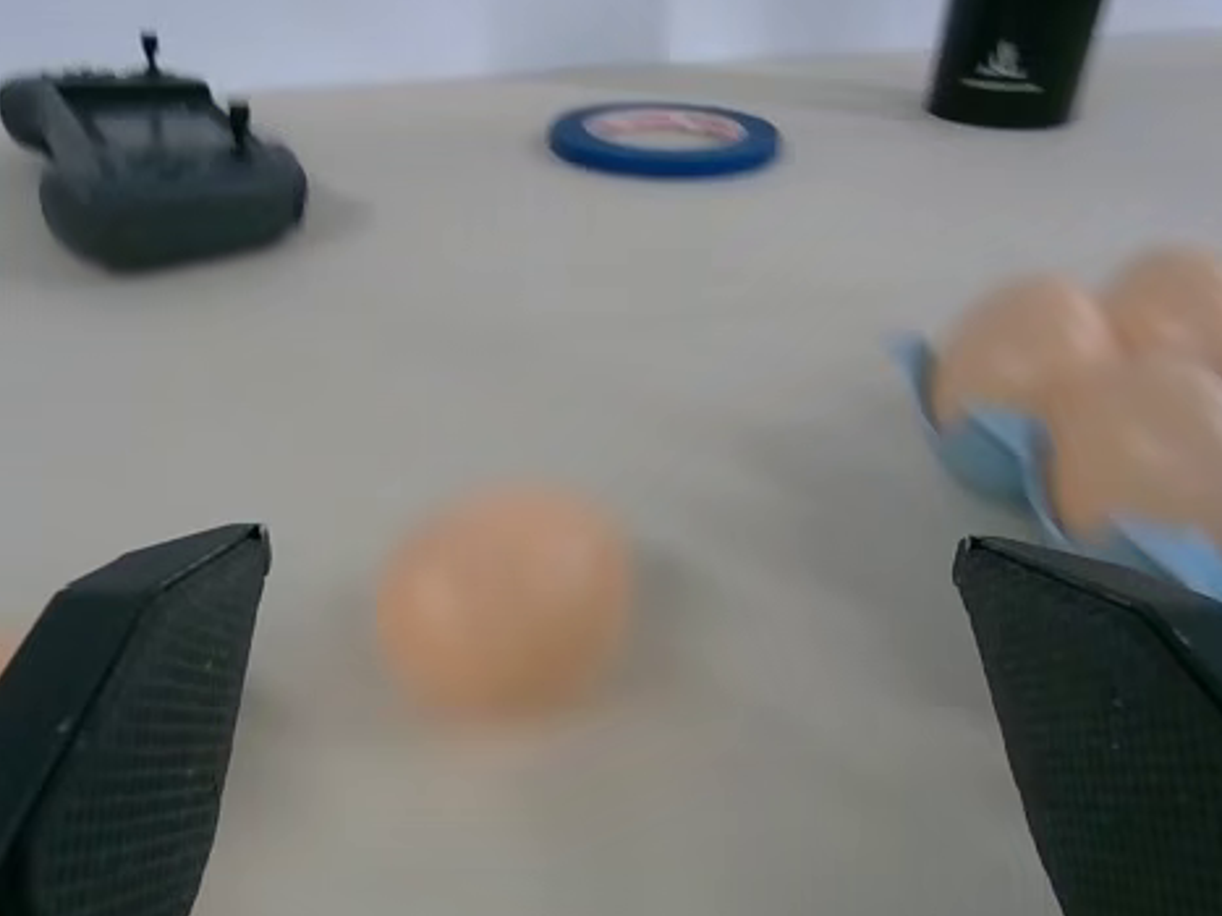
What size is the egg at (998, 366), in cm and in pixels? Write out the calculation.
True size ~ 4.4 cm
Edge pixels: (932, 418), (1089, 297)
Apparent size = sqrt((1089 - 932)**2 + (418 - 297)**2) = 198 px
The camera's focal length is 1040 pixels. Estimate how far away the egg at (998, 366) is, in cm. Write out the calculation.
Depth = focal length * true size / apparent size = 1040 * 4.4 / 198 = 23.1 cm
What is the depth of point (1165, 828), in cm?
6.9
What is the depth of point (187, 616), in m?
0.081
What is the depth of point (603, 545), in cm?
18.7
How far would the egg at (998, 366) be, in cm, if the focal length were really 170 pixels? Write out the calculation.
Depth = focal length * true size / apparent size = 170 * 4.4 / 198 = 3.8 cm
